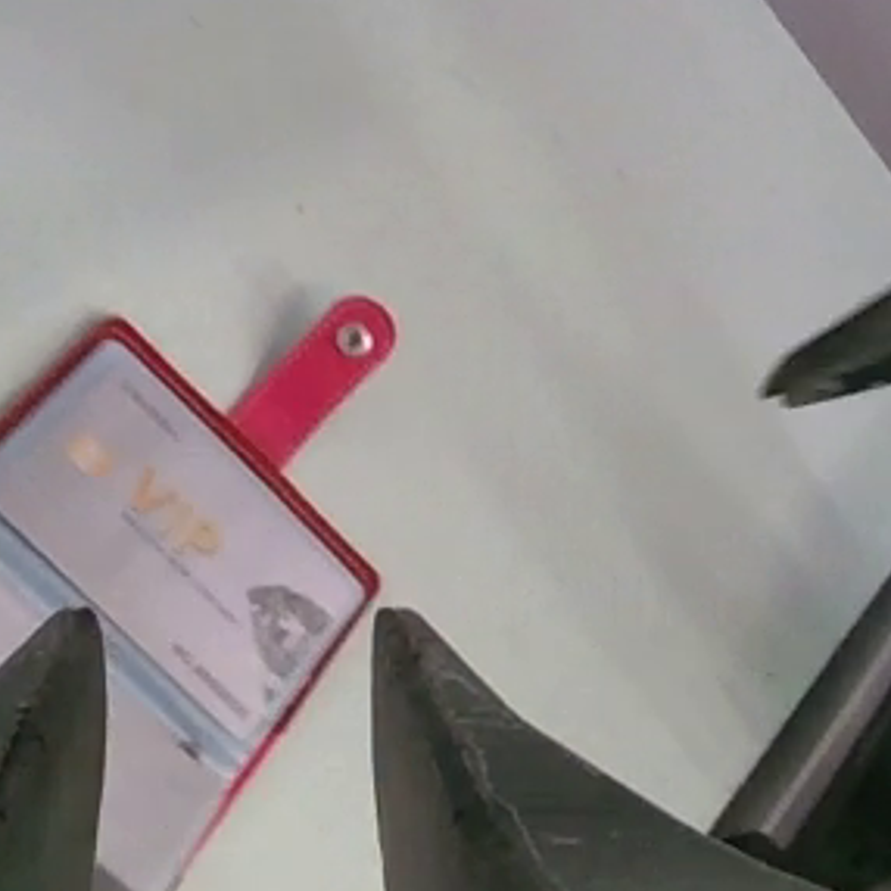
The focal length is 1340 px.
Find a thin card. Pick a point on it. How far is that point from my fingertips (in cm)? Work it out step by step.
Where the fingertips would meet: at (236, 642), depth ≈ 14.9 cm
Thin card: at (129, 493), depth ≈ 33.0 cm
Ahead = object depth - fingertip depth = 33.0 - 14.9 = 18.1 cm
Right of the fingertips ≈ -2.8 cm
Down from the fingertips ≈ -1.5 cm
Distance = √(ahead² + right² + down²) = √(18.1² + (-2.8)² + (-1.5)²) = 18.4 cm
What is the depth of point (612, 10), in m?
0.529
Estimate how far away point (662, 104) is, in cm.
52.3
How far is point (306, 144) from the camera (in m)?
0.418
